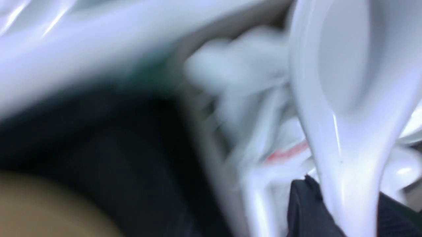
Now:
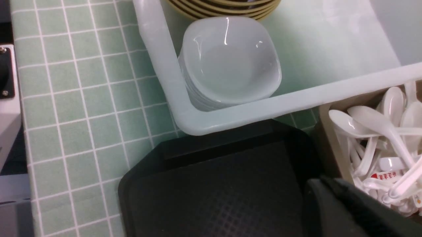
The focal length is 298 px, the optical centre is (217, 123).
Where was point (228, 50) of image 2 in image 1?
out of view
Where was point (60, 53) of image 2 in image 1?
out of view
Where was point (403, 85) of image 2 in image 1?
out of view
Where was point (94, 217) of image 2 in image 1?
out of view
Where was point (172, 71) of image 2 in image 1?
out of view
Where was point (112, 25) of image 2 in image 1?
out of view
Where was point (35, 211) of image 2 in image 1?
out of view
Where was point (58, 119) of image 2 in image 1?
out of view
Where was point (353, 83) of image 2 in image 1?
out of view
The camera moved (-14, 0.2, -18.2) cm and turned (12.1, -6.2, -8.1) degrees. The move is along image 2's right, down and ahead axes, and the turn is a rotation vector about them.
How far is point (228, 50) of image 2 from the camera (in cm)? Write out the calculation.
Match in image 1: out of view, so can't triangulate
Depth ≈ 40.0 cm
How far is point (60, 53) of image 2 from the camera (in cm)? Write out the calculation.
Match in image 1: out of view, so can't triangulate
Depth ≈ 44.5 cm
